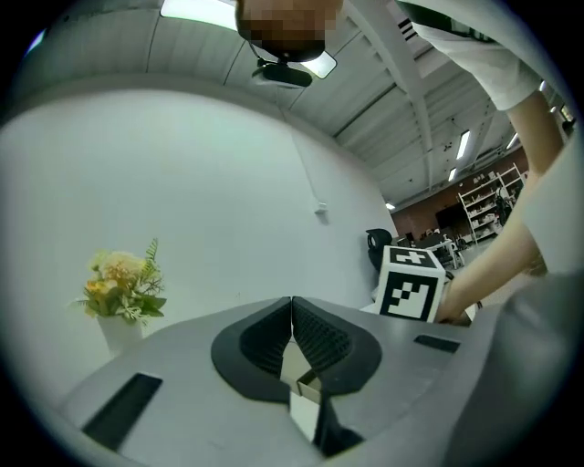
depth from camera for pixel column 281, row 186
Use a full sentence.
In this image, the depth of pixel column 281, row 186 is roughly 71cm.
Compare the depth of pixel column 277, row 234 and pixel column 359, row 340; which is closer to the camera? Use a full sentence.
Weighing pixel column 277, row 234 against pixel column 359, row 340 for camera distance, the nearer is pixel column 359, row 340.
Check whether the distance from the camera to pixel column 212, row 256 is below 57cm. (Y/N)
Y.
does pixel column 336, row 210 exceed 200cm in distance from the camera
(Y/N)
N.
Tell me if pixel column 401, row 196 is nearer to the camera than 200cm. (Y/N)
N.
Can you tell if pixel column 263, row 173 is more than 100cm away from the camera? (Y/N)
N.
